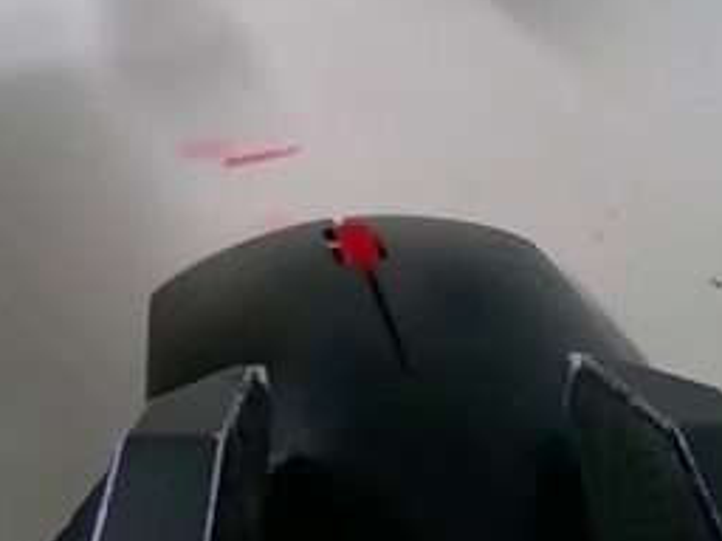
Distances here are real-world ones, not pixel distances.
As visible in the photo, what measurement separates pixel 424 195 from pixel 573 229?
1.04 inches

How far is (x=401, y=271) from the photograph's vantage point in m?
0.135

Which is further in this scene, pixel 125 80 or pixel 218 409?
pixel 125 80

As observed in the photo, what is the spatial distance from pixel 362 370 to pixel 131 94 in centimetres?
13.1

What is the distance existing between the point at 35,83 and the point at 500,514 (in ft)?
0.562

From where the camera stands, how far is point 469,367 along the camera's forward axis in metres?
0.113

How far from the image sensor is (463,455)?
10.2 centimetres

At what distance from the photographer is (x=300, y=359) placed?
0.119m

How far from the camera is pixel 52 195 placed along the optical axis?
0.660 ft

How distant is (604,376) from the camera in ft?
0.309

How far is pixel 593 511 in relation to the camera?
9.5 centimetres

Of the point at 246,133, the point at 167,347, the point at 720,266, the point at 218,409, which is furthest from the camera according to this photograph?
the point at 246,133

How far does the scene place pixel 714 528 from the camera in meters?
0.068

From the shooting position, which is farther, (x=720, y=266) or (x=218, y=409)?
(x=720, y=266)

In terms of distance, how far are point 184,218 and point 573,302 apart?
79 mm

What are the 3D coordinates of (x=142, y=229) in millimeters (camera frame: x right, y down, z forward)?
(-38, -7, 191)

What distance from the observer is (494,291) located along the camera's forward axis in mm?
132

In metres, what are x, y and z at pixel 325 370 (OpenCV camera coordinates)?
(-0.004, 0.011, 0.116)

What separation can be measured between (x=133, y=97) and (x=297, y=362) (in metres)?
0.124

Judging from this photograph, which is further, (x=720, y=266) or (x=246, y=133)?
(x=246, y=133)

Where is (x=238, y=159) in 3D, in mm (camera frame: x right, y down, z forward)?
(-23, -21, 206)

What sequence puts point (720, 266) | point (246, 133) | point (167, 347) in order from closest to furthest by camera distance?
point (167, 347) → point (720, 266) → point (246, 133)

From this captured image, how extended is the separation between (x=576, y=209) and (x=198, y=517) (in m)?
0.131
